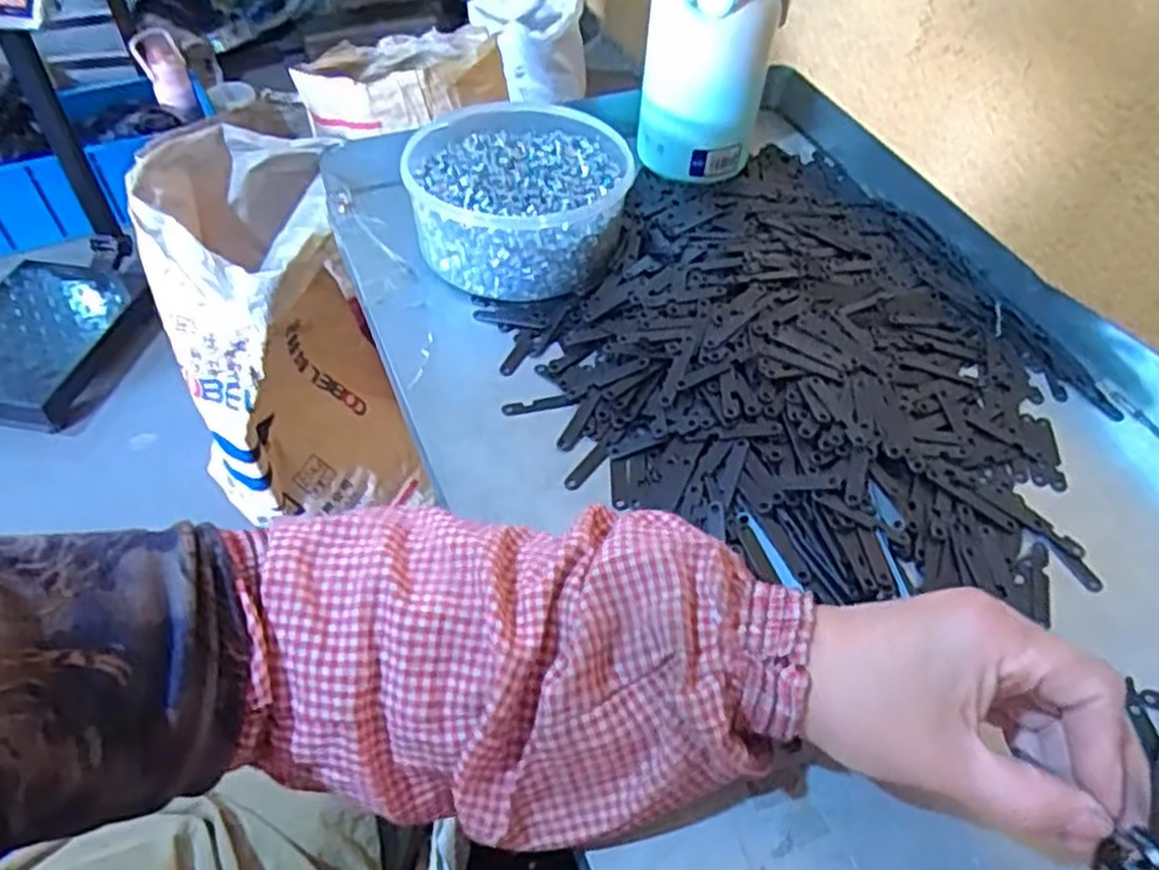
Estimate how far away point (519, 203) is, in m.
0.538
